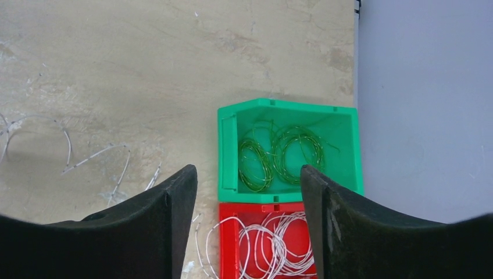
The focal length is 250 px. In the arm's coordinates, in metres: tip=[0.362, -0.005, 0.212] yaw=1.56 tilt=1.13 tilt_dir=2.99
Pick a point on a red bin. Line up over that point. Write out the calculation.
Red bin: pixel (228, 250)
Spot straight below the gripper: (206, 185)
Offset right in the image ≈ 0.025 m
Offset up in the image ≈ -0.078 m
Image right, in the arm's axes = (cos(yaw), sin(yaw)) = (cos(1.56), sin(1.56)) = (0.011, 1.000)
Image up, in the arm's axes = (-sin(yaw), cos(yaw)) = (-1.000, 0.011)
Move = offset right · image right + offset up · image up = 0.025 · (0.011, 1.000) + (-0.078) · (-1.000, 0.011) = (0.078, 0.024) m
Goal = tip + move = (0.362, -0.005) + (0.078, 0.024) = (0.440, 0.019) m
Distance to move = √(0.078² + 0.024²) = 0.082 m
Already lined up (within 0.02 m)? 0.082 ≥ 0.02, so no
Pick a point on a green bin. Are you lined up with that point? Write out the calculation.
Green bin: pixel (226, 145)
Spot straight below the gripper: (206, 185)
Offset right in the image ≈ 0.018 m
Offset up in the image ≈ 0.049 m
Image right, in the arm's axes = (cos(yaw), sin(yaw)) = (cos(1.56), sin(1.56)) = (0.011, 1.000)
Image up, in the arm's axes = (-sin(yaw), cos(yaw)) = (-1.000, 0.011)
Move = offset right · image right + offset up · image up = 0.018 · (0.011, 1.000) + 0.049 · (-1.000, 0.011) = (-0.049, 0.019) m
Goal = tip + move = (0.362, -0.005) + (-0.049, 0.019) = (0.313, 0.014) m
Distance to move = √((-0.049)² + 0.019²) = 0.053 m
Lined up (within 0.02 m)? 0.053 ≥ 0.02, so no
